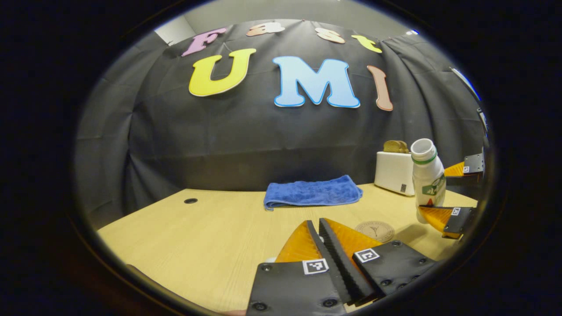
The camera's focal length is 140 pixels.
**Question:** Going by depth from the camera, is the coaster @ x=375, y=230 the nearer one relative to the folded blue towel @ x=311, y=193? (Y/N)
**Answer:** Y

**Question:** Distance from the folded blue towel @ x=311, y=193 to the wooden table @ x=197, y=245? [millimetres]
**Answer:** 401mm

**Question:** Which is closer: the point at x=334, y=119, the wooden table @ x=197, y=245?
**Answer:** The wooden table @ x=197, y=245

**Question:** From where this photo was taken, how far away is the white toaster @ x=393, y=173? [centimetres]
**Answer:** 40.8cm

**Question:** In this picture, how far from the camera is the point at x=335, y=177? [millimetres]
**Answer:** 594mm

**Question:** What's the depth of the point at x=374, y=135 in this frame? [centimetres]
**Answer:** 55.8cm

